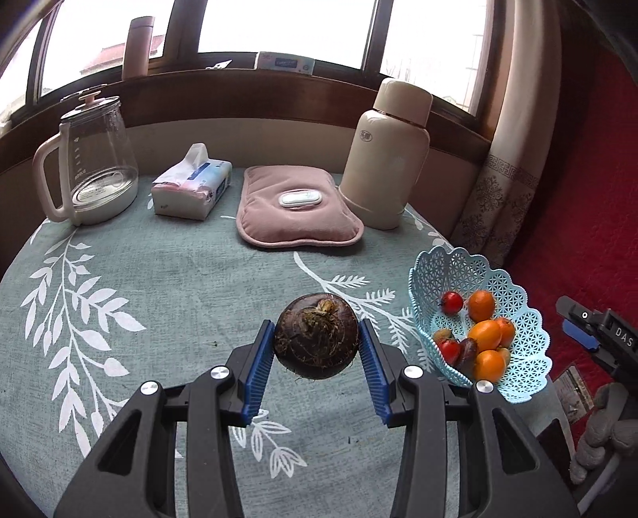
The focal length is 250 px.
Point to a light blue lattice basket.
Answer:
[514, 383]

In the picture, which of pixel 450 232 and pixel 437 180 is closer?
pixel 437 180

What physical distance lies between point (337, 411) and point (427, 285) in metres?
0.184

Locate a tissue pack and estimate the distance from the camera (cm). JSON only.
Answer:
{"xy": [191, 185], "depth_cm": 29.8}

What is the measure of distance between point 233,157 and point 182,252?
0.330 m

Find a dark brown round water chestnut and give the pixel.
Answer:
(317, 336)

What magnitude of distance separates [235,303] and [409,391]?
197mm

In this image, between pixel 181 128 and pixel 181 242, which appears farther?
pixel 181 128

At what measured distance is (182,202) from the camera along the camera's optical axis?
0.301 metres

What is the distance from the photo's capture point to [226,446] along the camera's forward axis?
0.162 feet

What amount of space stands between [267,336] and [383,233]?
0.319 m

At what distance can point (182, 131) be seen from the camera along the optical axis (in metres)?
0.419

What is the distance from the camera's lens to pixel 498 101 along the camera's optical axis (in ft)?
1.978

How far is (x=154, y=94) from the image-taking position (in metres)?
0.337

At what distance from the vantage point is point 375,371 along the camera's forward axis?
84 mm

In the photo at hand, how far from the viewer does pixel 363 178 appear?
0.366m

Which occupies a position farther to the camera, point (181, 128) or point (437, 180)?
point (437, 180)

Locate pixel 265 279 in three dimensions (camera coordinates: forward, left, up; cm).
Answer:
(26.0, 5.5, -1.7)

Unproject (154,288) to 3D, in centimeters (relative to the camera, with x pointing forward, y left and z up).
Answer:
(21.9, 17.3, -2.7)

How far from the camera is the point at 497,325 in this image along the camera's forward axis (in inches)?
8.43

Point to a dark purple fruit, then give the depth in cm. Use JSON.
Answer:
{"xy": [467, 353], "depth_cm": 19.0}

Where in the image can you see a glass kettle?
[94,167]

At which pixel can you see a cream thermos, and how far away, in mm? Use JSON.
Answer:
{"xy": [385, 159], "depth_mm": 334}
